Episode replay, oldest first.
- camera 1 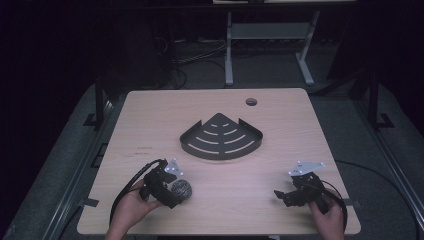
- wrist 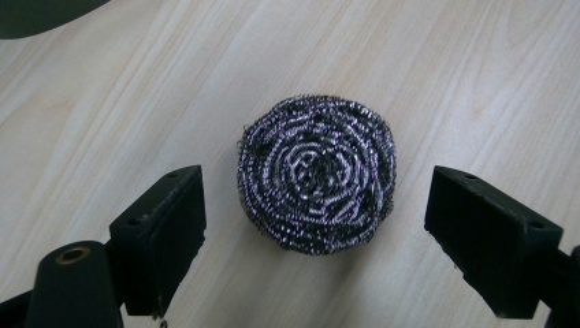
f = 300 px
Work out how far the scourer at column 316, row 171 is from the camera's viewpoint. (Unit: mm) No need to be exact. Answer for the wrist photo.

97

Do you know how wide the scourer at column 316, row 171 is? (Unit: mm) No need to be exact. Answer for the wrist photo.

53

